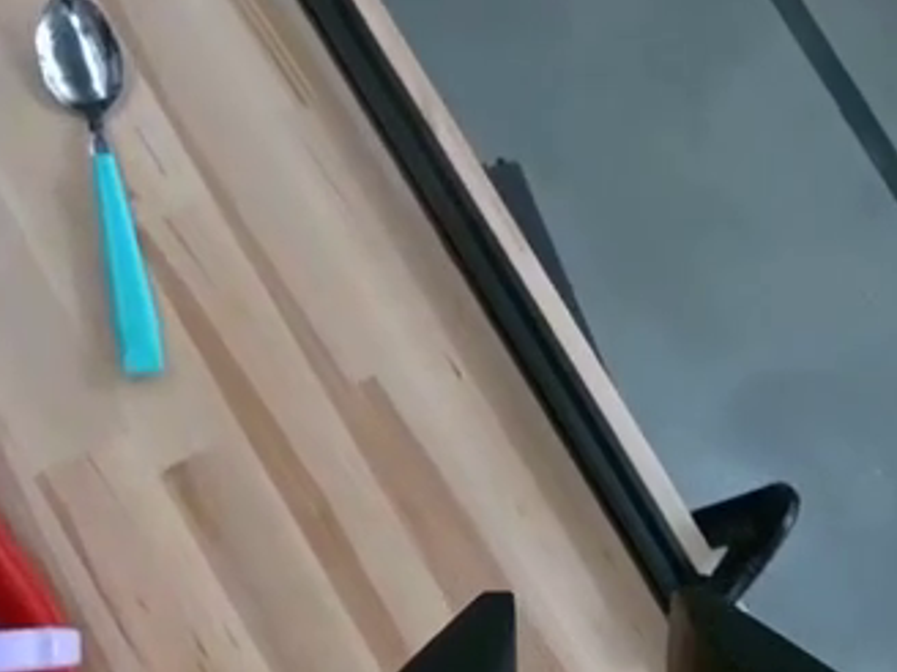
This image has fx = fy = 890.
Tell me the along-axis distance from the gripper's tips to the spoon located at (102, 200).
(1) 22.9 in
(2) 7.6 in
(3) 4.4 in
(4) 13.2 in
4
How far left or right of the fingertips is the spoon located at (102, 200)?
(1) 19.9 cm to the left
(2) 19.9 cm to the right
1
